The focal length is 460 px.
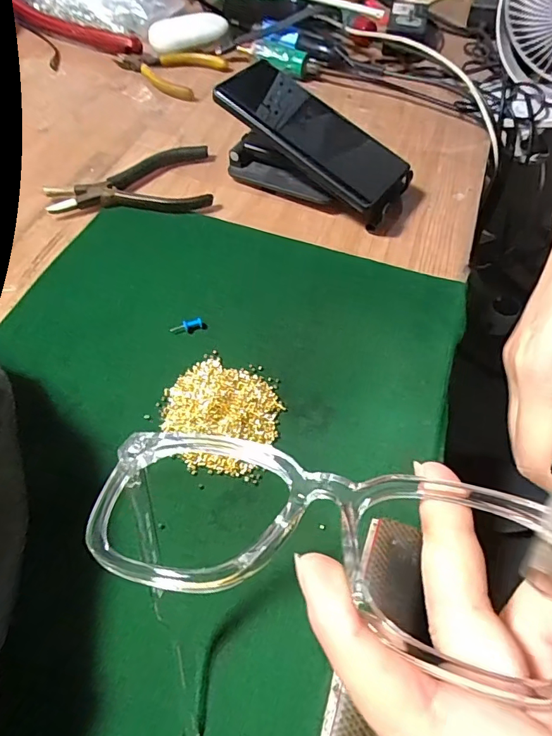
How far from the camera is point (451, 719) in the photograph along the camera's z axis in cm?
8.8

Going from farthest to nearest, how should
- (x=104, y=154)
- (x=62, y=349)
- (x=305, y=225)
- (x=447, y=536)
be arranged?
(x=104, y=154)
(x=305, y=225)
(x=62, y=349)
(x=447, y=536)

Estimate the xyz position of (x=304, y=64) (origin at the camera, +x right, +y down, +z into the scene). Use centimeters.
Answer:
(3.1, -33.5, 51.3)

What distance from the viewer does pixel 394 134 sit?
18.50 inches

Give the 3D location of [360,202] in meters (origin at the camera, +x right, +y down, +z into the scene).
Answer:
(0.067, -0.131, 0.366)

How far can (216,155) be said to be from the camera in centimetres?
44.7

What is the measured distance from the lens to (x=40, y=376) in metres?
0.311

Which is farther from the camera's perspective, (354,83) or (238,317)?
(354,83)

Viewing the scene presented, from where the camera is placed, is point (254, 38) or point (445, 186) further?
point (254, 38)

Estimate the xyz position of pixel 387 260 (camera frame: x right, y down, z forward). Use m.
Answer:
(0.091, -0.087, 0.376)

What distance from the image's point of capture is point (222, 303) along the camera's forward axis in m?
0.349

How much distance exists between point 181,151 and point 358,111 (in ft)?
0.660

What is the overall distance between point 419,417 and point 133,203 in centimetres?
29.2

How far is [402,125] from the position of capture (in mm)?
481

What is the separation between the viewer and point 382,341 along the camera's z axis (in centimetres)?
32.8

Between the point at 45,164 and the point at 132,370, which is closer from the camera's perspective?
the point at 132,370

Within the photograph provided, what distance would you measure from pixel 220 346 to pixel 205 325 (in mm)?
22

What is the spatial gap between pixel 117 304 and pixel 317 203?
187 millimetres

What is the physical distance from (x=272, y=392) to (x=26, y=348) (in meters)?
0.174

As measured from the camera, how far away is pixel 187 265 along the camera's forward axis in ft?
1.212

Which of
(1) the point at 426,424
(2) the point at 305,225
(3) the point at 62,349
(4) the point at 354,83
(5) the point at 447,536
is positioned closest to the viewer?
(5) the point at 447,536

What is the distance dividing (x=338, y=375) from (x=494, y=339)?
40.64 inches

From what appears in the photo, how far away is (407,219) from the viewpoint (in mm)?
401
